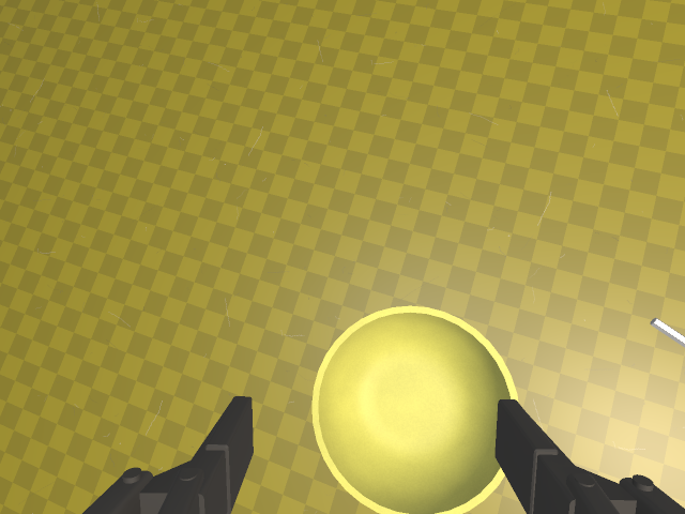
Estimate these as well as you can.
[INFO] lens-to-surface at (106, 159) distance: 27.4cm
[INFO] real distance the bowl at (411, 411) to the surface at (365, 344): 4.0cm
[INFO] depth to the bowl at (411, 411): 20.9cm
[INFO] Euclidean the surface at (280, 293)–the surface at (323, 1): 18.9cm
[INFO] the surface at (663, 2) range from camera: 23.5cm
